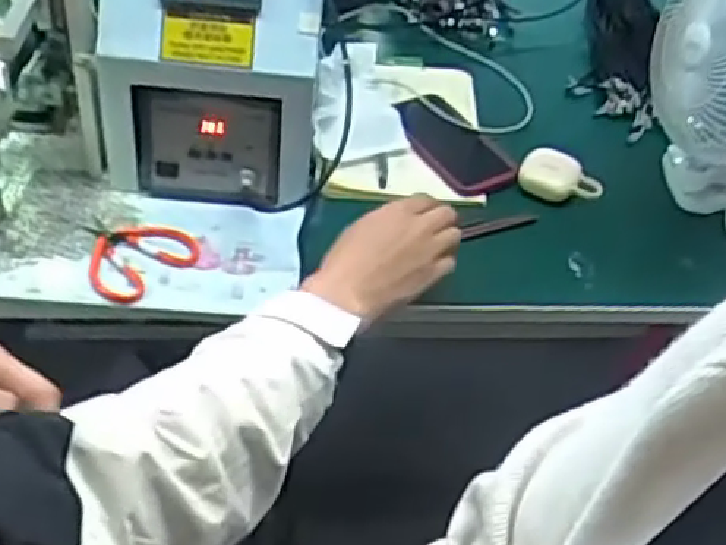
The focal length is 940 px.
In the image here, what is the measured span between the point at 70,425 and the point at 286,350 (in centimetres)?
16.9

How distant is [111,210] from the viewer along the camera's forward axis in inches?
35.92

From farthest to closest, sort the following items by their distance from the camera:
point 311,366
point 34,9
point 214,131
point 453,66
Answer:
point 453,66, point 214,131, point 34,9, point 311,366

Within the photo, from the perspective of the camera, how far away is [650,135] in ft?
3.49

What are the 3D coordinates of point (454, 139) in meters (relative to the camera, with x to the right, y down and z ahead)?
(0.099, -0.144, 1.011)

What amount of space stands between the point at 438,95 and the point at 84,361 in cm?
48.0

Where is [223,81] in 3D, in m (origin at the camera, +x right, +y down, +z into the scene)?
(-0.125, -0.171, 0.844)

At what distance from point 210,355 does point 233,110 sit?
319 millimetres

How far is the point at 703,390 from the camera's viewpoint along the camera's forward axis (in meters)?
0.25

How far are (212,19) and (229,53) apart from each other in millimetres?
31

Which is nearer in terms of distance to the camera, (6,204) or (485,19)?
(6,204)

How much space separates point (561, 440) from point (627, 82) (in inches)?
31.76

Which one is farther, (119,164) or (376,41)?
(376,41)

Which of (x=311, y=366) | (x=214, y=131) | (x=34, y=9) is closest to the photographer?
(x=311, y=366)

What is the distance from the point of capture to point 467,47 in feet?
3.85

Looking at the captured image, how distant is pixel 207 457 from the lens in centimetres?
56.6

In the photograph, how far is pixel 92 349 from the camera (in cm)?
88.2

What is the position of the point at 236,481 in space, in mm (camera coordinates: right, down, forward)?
(-80, 133, 599)

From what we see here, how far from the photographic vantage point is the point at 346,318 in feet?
2.30

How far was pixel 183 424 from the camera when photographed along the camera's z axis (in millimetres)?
568

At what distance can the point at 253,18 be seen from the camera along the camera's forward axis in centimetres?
81.7

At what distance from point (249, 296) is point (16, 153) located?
305mm

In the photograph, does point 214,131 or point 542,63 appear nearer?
point 214,131
